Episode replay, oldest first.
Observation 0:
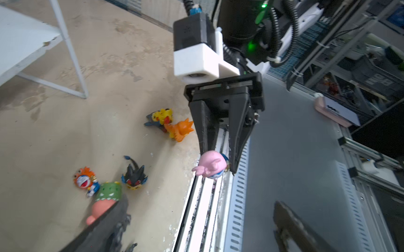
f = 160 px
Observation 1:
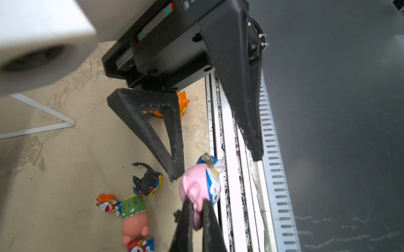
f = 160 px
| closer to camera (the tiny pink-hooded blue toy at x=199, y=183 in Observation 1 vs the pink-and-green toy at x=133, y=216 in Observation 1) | The tiny pink-hooded blue toy. |
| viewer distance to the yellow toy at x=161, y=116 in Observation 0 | 39 centimetres. |
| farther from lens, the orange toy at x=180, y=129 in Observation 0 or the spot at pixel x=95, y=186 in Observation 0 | The orange toy at x=180, y=129 in Observation 0. |
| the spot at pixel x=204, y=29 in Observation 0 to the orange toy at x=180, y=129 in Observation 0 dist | 30 centimetres. |
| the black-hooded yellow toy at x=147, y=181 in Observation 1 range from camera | 27 centimetres. |
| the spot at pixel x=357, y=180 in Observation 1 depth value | 29 centimetres. |
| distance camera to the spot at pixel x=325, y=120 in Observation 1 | 33 centimetres. |
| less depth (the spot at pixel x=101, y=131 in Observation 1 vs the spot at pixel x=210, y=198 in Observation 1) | The spot at pixel x=210, y=198 in Observation 1. |
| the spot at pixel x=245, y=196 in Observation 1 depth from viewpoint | 30 centimetres. |
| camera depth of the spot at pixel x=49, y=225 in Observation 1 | 31 centimetres. |
